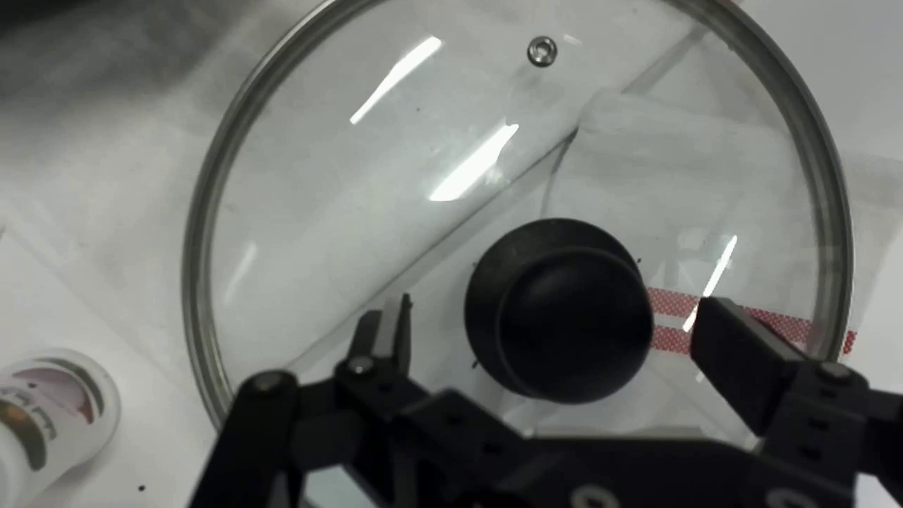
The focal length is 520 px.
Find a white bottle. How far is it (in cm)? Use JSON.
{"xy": [59, 416], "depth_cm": 16.5}
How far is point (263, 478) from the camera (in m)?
0.084
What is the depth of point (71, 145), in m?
0.179
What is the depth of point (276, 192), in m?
0.188
